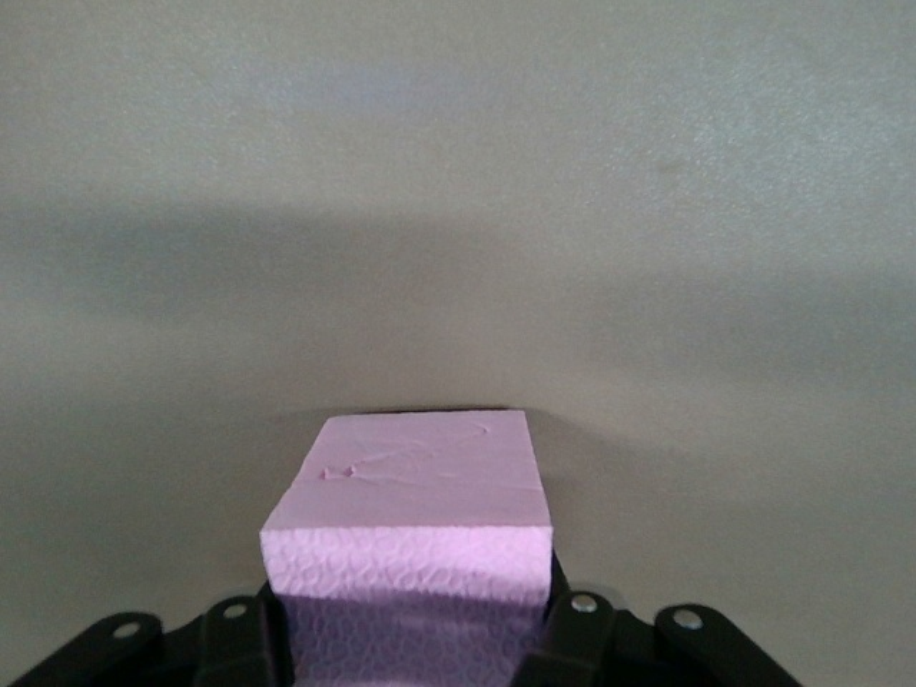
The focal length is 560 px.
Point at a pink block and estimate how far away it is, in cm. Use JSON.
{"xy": [405, 543], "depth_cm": 11.1}
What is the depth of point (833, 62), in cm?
14.9
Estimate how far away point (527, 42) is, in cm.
15.3
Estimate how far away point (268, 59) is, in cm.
15.8
